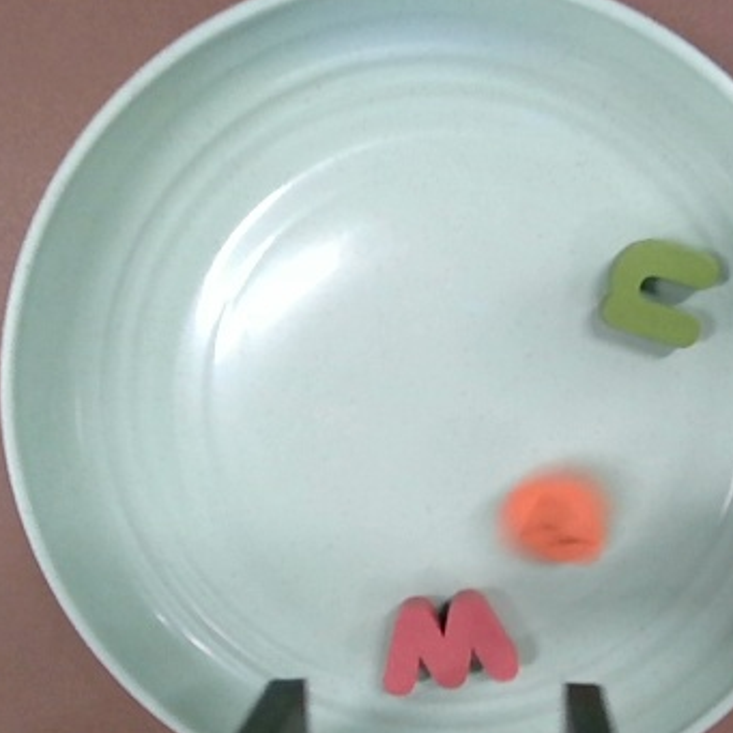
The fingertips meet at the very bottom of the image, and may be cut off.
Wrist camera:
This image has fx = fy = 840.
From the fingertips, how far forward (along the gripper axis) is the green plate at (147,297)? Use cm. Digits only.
4.7
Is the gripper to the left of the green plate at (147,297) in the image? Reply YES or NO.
NO
